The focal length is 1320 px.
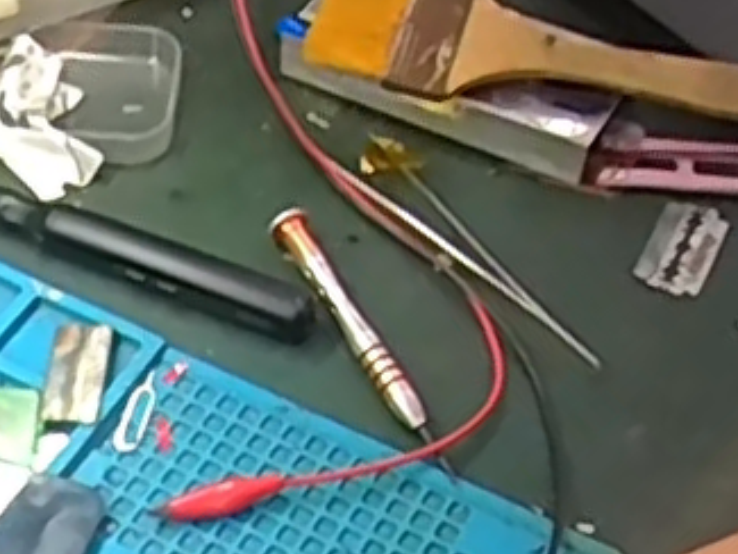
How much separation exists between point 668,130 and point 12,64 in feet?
0.80

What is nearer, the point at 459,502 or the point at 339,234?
the point at 459,502

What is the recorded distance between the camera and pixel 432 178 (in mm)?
484

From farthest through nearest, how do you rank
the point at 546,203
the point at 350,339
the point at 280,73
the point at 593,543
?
the point at 280,73
the point at 546,203
the point at 350,339
the point at 593,543

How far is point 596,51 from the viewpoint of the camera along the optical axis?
49.2 centimetres

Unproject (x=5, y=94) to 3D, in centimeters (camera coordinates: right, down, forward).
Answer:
(-13.3, -6.7, 47.9)

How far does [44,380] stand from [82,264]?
0.162 ft

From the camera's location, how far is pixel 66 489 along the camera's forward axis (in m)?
0.39

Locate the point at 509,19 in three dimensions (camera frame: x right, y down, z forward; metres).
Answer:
(0.052, -0.096, 0.510)

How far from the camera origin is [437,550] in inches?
15.12

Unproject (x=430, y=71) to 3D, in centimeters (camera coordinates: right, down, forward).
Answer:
(2.1, -7.3, 48.2)

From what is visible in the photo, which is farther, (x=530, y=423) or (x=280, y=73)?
(x=280, y=73)

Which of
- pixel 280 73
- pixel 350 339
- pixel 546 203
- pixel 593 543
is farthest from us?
pixel 280 73

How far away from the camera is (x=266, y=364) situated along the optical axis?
0.43 meters

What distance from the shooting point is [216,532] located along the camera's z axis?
0.38 metres

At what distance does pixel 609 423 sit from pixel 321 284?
0.10 m

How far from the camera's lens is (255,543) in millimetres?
383

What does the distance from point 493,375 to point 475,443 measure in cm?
3.1

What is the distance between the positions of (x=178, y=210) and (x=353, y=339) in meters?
0.09

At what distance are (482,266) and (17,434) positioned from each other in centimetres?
16.6

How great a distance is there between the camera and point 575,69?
485 millimetres

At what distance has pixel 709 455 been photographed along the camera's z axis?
1.355 ft

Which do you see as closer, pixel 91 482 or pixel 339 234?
pixel 91 482
